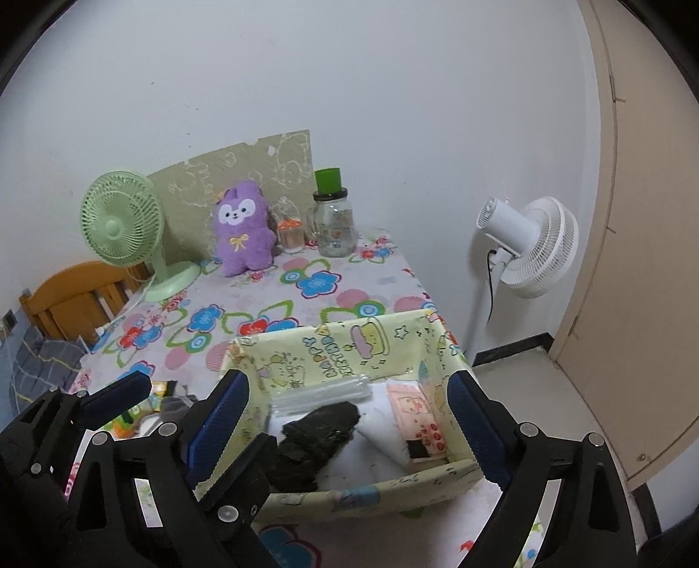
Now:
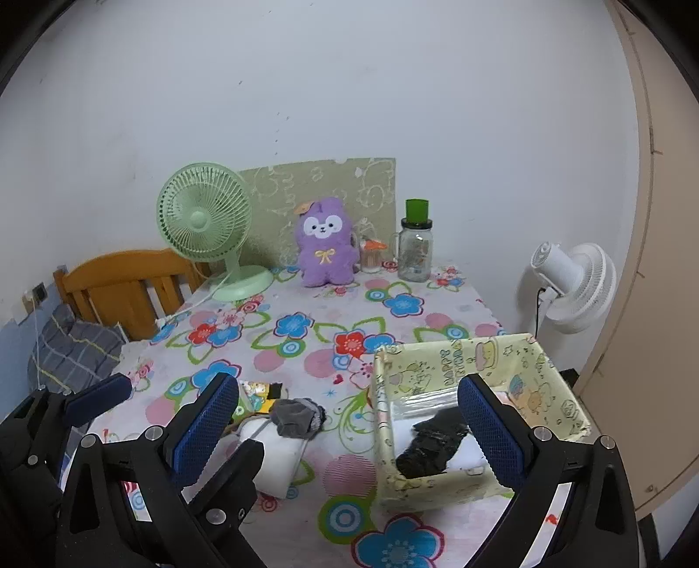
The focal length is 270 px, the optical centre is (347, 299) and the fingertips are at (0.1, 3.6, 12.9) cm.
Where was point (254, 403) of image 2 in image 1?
[152, 402]
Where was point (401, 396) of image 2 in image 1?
[280, 390]
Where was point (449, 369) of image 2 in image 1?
[323, 359]
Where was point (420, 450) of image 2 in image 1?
[279, 458]
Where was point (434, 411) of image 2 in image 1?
[310, 409]
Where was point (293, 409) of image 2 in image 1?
[172, 407]
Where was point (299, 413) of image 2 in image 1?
[175, 412]
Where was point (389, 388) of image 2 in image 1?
[262, 382]
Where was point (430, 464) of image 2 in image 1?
[289, 474]
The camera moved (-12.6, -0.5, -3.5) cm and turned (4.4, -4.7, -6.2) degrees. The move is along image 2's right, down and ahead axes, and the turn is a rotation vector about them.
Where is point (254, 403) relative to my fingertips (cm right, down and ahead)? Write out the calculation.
Same point in image 1: (152, 402)
Lens distortion: too large to triangulate
Estimated depth ≈ 30.6 cm
Right of the camera ≈ -11.6 cm
Down from the camera ≈ 13.0 cm
From the fingertips = (right, down, depth) - fingertips = (-11.6, 13.0, 30.6) - (0.1, 3.6, 12.9) = (-11.7, 9.4, 17.7) cm
Between the fingers? no
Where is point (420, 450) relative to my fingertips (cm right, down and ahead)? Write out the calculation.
Same point in image 1: (279, 458)
Lens distortion: too large to triangulate
Estimated depth ≈ 22.4 cm
Right of the camera ≈ 7.1 cm
Down from the camera ≈ 14.6 cm
From the fingertips = (right, down, depth) - fingertips = (7.1, 14.6, 22.4) - (0.1, 3.6, 12.9) = (7.0, 11.0, 9.5) cm
Between the fingers? no
